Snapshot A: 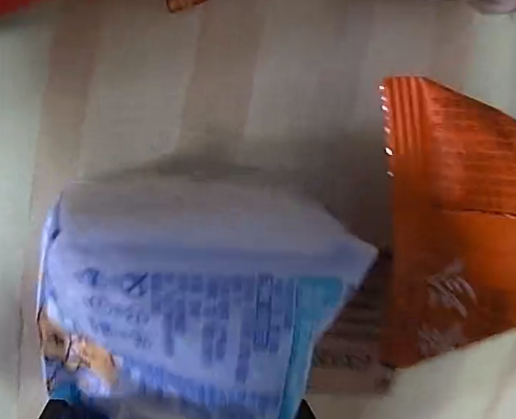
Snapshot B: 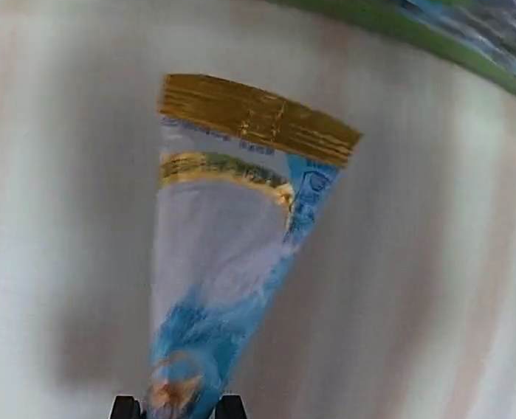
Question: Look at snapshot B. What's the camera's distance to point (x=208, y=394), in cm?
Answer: 9.2 centimeters

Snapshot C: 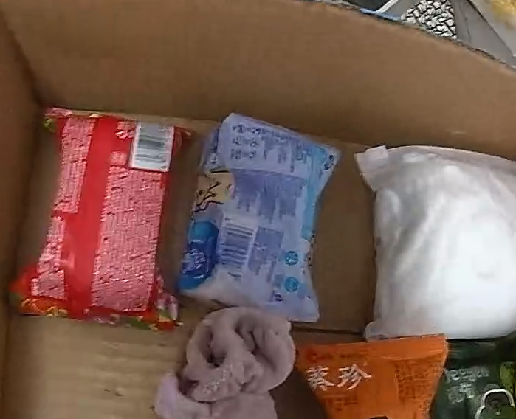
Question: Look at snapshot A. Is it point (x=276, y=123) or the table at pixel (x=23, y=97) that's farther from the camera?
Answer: point (x=276, y=123)

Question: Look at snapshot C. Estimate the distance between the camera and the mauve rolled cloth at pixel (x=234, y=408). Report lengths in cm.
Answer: 17.1 centimeters

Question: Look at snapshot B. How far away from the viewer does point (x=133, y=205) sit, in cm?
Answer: 9.3 centimeters

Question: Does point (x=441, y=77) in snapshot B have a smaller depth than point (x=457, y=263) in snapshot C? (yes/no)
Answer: yes

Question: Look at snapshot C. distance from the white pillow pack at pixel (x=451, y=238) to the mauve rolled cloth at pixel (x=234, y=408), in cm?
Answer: 13.3 centimeters

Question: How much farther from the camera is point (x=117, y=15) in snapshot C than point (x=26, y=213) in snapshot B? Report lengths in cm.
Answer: 8.4 centimeters

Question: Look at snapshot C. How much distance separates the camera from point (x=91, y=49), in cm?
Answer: 19.0 centimeters

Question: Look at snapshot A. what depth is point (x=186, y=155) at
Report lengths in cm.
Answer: 12.2 centimeters

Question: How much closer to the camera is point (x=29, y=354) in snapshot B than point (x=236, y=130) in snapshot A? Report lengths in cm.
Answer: 3.8 centimeters

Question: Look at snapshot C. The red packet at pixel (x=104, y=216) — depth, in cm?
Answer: 19.6 centimeters

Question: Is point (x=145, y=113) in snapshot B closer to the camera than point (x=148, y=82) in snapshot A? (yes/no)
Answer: yes

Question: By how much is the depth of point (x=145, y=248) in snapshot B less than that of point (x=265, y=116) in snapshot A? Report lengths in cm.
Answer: 3.3 centimeters

